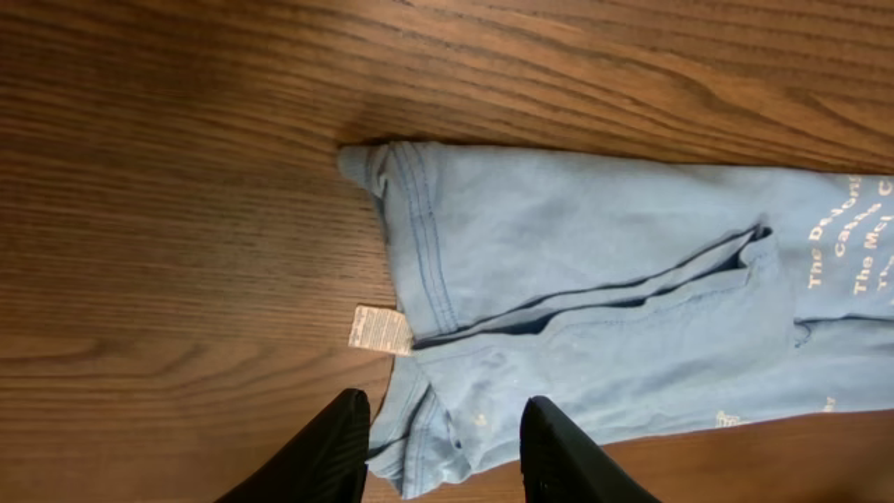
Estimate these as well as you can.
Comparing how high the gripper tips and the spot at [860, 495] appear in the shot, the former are higher.
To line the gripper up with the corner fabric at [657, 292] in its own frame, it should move 10.6 cm to the right and 4.7 cm down.
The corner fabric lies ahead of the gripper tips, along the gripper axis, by 12.6 cm.
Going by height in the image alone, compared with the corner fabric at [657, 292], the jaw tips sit lower.
